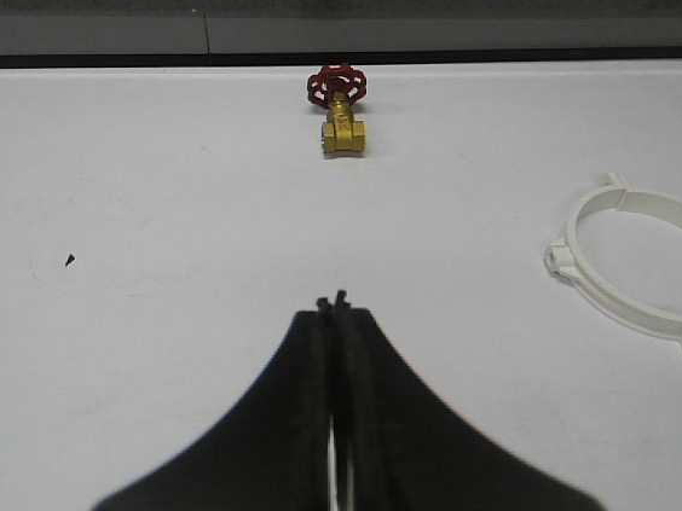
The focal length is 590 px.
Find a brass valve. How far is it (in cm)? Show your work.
Location: (336, 86)
Edges: (337, 67), (337, 156)
Size in pixels = 156 - 67 = 89 px
Physical size ≈ 7.5 cm
Depth = focal length * physical size / size in pixels = 590 * 7.5 / 89 = 49.7 cm
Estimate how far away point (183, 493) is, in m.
0.060
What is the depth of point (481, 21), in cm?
56.1
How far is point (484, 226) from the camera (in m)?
0.440
